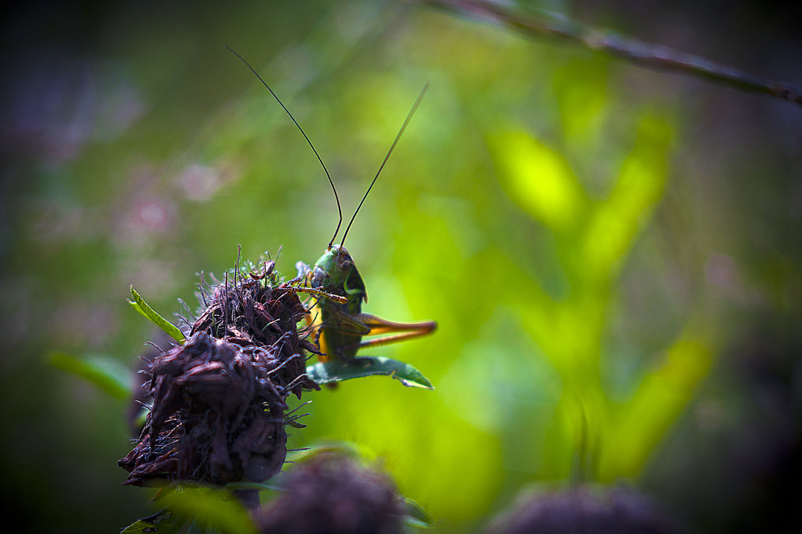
### The green grasshopper — how long is it, in centimetres?
4.7 cm.

